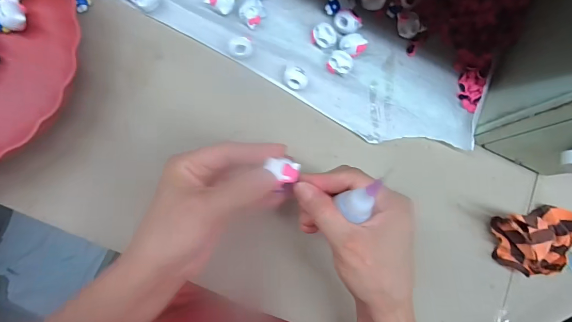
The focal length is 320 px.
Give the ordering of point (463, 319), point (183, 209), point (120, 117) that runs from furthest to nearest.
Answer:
point (463, 319)
point (120, 117)
point (183, 209)

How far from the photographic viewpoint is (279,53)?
34.2 cm

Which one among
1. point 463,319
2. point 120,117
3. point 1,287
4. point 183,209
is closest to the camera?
point 183,209

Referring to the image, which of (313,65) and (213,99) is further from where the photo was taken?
(213,99)

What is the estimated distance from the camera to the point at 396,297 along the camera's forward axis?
0.735 ft

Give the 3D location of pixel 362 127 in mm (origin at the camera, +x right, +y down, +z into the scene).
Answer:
(82, -36, 349)

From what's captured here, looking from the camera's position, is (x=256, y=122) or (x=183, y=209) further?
(x=256, y=122)

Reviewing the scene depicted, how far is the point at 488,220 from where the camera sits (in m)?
0.350

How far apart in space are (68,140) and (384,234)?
29.3 cm

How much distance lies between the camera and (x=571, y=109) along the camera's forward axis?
254 mm

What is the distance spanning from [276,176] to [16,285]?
1.063 meters

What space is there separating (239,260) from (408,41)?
0.938ft

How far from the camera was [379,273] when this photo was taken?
221 mm

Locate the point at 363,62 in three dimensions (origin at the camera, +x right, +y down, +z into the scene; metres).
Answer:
(0.082, -0.105, 0.345)

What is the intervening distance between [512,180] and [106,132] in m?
0.440

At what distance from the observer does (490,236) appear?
0.351 m

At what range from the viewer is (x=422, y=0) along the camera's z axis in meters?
0.347

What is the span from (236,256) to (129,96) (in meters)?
0.190

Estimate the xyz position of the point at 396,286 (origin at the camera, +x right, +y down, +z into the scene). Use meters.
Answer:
(0.077, 0.086, 0.224)

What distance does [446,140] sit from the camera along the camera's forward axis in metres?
0.348

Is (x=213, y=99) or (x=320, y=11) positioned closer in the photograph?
(x=320, y=11)

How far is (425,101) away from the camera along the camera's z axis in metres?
0.351
